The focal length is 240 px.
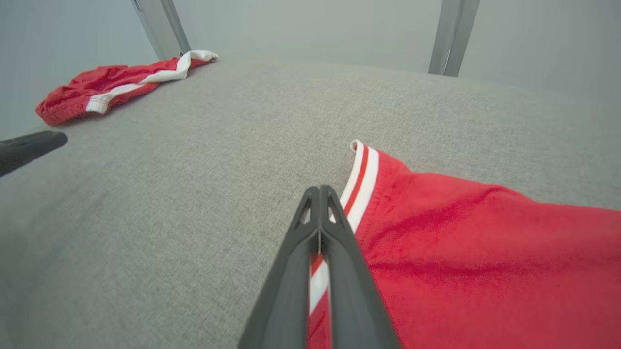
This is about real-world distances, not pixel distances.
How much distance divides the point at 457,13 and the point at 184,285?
640mm

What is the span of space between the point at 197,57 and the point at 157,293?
420 mm

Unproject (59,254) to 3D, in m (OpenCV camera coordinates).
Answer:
(-0.189, 0.061, 0.171)

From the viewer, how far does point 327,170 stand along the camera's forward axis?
0.193 meters

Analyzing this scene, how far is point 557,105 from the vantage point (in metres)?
0.225

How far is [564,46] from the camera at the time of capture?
41.5cm

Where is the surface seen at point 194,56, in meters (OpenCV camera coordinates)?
(-0.209, -0.213, 0.426)

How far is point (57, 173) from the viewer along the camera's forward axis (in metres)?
0.247

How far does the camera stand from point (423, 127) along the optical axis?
0.217 m

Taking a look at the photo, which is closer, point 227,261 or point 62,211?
point 227,261

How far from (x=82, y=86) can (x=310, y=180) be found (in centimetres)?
37.6

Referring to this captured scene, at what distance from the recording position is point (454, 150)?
190 mm

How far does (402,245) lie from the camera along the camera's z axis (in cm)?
12.1

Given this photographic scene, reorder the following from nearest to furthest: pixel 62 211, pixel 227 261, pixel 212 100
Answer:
1. pixel 227 261
2. pixel 62 211
3. pixel 212 100

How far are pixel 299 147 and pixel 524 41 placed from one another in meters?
0.542

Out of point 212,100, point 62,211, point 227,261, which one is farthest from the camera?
point 212,100

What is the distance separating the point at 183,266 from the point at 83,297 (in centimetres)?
6.7

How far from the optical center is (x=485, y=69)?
20.12 inches

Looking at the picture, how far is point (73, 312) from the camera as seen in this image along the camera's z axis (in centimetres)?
14.0

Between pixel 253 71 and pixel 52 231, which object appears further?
pixel 253 71

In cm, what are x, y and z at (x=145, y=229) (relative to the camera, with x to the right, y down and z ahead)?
(-12.3, 4.2, 17.7)

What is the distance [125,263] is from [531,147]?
313 mm

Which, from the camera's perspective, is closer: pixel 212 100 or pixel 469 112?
pixel 469 112
